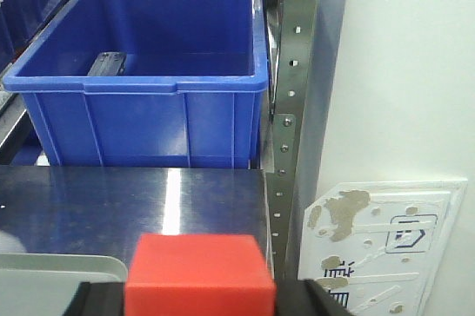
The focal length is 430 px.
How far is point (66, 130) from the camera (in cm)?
62.2
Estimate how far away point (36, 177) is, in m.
0.627
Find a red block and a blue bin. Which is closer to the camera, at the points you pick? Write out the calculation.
Red block: pixel (201, 290), depth ≈ 9.0 cm
Blue bin: pixel (182, 108), depth ≈ 57.9 cm
Compare the depths: 9.0 < 57.9
Closer to the camera: red block
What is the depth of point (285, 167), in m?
0.754
